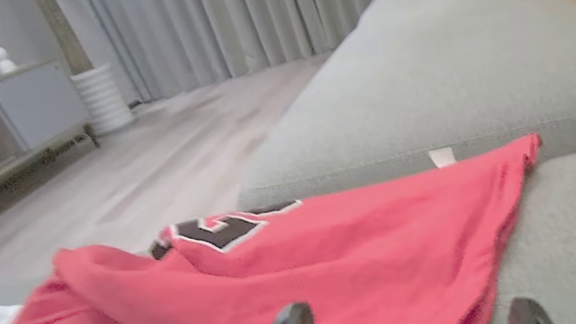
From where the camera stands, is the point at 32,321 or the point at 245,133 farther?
the point at 245,133

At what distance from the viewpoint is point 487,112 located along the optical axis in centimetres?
51.5

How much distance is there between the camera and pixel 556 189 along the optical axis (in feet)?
0.874

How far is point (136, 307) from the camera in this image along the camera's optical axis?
21.6 cm

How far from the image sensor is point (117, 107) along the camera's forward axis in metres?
3.385

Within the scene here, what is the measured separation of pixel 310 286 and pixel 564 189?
16.4 centimetres

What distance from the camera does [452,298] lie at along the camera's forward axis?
0.616 feet

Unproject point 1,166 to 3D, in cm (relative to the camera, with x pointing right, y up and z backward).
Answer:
(-125.5, -4.2, -256.7)

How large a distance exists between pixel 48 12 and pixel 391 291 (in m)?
3.493

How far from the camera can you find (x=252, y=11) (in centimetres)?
369.6

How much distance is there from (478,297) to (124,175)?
2.281 meters

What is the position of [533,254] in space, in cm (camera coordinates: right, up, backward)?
(11.2, -4.0, -21.0)

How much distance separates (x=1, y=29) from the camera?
3.236 meters

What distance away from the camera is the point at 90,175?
8.373 ft

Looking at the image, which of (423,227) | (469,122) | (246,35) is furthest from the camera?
(246,35)

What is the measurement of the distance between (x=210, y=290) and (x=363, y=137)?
1.283 ft

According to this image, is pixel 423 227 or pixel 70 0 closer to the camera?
pixel 423 227

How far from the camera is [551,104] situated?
0.486 meters

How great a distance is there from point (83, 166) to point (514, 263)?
2821 millimetres

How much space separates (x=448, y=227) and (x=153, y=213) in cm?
160.0

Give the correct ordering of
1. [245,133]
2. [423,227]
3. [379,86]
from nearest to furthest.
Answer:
1. [423,227]
2. [379,86]
3. [245,133]

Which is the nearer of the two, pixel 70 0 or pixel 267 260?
pixel 267 260

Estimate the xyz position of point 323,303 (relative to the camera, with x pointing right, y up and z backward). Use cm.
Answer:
(1.3, -5.7, -19.8)
